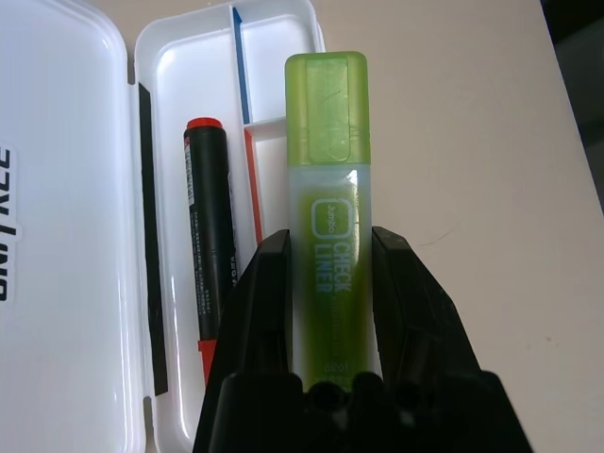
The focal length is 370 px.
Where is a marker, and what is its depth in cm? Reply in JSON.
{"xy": [206, 156], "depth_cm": 15.6}
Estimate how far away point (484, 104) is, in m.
0.160
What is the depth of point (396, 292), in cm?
8.9
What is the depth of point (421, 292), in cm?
8.8
